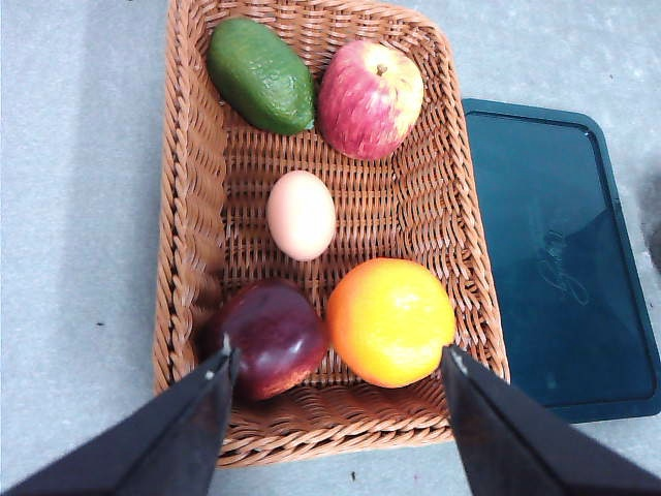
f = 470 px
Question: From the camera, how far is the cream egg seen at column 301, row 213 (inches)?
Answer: ~11.5 in

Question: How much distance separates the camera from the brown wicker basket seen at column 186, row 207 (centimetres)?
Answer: ~25.7 cm

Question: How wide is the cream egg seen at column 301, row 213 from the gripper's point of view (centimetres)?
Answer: ~4.4 cm

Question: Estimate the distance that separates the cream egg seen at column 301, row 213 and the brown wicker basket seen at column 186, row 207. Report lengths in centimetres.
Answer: ~6.9 cm

